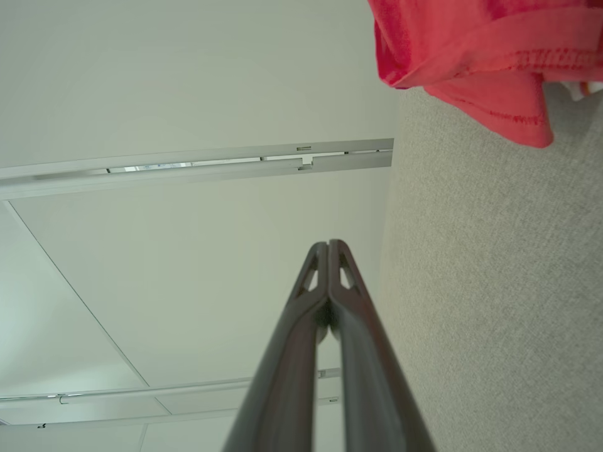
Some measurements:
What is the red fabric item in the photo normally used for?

It appears to be a garment, which is normally worn on the body as clothing.

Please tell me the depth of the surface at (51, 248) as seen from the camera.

Around 88.0 centimetres.

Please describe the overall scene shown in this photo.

The photo shows a pair of slender gripper fingers pointing over a plain, grey, textured surface. A piece of red fabric with visible stitching lies at the upper right. Pale panels separated by light-coloured rails fill the left side of the background.

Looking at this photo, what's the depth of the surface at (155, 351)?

120.2 centimetres, roughly.

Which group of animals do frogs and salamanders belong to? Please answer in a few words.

They are amphibians.

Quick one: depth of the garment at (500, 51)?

Close to 9.9 centimetres.

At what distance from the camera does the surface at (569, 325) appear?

Maybe 14.5 centimetres.

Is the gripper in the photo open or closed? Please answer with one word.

Closed

